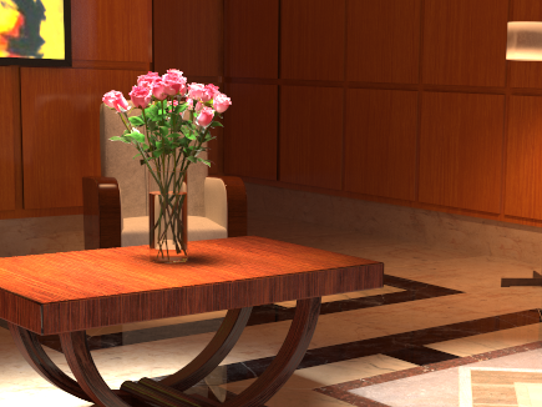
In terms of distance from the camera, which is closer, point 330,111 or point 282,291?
point 282,291

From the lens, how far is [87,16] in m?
6.26

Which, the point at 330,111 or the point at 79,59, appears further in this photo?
the point at 330,111

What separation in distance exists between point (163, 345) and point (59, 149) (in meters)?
1.92

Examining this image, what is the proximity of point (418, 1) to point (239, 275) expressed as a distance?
15.0 ft

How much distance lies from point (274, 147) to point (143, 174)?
3.06 m

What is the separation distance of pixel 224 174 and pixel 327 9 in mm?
1911

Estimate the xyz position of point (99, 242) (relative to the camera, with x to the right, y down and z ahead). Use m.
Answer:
(-0.82, 0.19, 5.49)

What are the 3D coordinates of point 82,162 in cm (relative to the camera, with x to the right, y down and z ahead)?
(-103, -22, 633)

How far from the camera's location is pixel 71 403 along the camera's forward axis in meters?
3.85

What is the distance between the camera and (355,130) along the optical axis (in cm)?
806

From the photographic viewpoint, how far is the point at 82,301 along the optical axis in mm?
2959

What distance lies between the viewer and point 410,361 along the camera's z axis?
4.40 m

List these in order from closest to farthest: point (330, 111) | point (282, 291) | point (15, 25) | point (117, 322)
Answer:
point (117, 322), point (282, 291), point (15, 25), point (330, 111)

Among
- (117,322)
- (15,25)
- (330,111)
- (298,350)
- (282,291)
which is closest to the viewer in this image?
(117,322)

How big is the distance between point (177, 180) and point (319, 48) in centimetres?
503

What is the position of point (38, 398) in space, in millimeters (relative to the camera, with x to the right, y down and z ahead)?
(-796, 675, 3914)

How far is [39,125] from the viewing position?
6159mm

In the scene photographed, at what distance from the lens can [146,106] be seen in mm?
3365

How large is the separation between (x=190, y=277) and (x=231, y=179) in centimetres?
249

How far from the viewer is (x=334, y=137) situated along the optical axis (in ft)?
27.1

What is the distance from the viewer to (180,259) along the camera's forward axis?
352 cm

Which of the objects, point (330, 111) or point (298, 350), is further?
point (330, 111)
